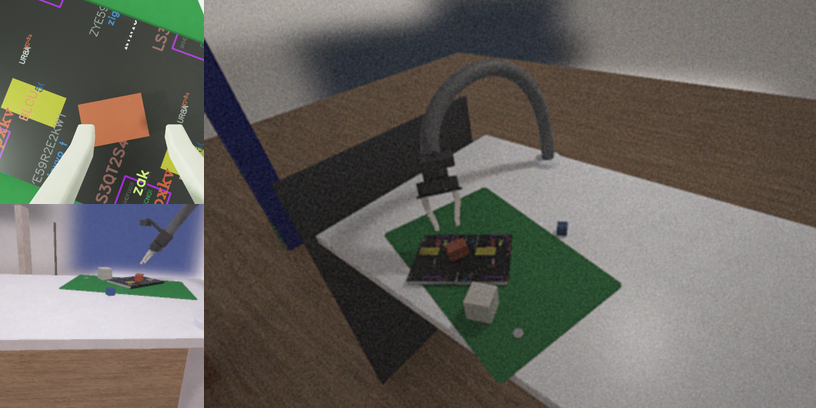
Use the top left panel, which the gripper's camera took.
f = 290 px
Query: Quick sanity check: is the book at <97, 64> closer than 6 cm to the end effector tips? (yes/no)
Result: no
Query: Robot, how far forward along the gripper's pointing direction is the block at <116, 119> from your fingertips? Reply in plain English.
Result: Ignoring sideways offset, the block at <116, 119> is ahead of the fingertips along the approach axis by 0.05 m.
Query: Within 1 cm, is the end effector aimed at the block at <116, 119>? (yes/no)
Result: no
